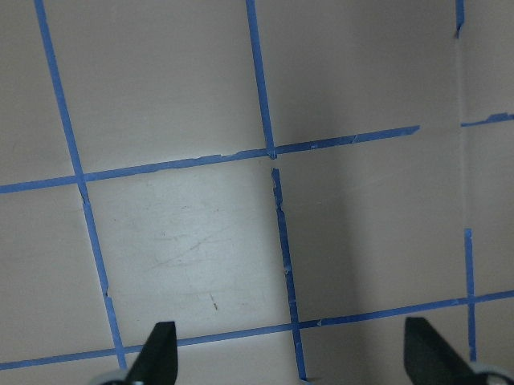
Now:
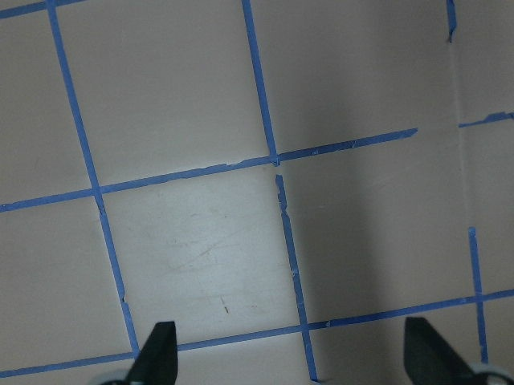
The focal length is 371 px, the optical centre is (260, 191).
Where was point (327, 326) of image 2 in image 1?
[318, 325]
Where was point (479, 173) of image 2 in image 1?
[478, 174]
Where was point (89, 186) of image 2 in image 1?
[72, 173]
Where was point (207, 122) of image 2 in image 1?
[202, 110]
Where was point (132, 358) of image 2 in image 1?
[114, 355]
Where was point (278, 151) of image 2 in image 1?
[275, 144]
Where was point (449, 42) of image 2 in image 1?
[456, 37]
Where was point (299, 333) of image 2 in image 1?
[290, 331]
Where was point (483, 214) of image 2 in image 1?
[480, 216]
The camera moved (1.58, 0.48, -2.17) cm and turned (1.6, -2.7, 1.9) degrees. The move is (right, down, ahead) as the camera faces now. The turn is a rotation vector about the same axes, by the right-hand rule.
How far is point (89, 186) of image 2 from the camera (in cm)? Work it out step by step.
Same point in image 1: (72, 173)
Lens distortion: small
Without the rotation = (72, 173) rotated by (-1.6, 2.7, -1.9) degrees = (93, 189)
Shift in x = 93 - 89 = 4 px, too small to triangulate
Depth ≈ 49.4 cm
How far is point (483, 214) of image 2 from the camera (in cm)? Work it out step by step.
Same point in image 1: (480, 216)
Lens distortion: small
Without the rotation = (480, 216) rotated by (-1.6, 2.7, -1.9) degrees = (506, 219)
Shift in x = 506 - 483 = 23 px
Pixels from centre = 506 - 260 = 246 px
Depth = (focal length * move right - pixels from centre * move ahead) / shift = (371 * 1.58 - 246 * (-2.17)) / 23 = (586.18 - (-533.82)) / 23 = 1120 / 23 = 48.7 cm
